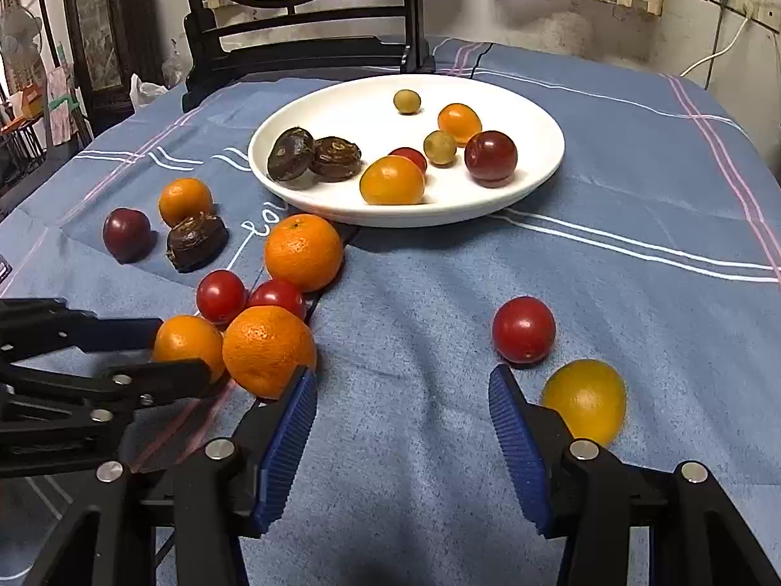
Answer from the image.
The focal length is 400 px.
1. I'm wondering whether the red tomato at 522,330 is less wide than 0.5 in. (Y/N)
N
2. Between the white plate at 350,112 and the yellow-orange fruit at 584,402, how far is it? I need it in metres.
0.345 m
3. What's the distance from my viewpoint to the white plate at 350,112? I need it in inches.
14.8 in
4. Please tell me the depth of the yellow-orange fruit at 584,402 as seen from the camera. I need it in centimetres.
13.4 cm
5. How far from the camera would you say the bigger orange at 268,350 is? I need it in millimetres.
154 mm
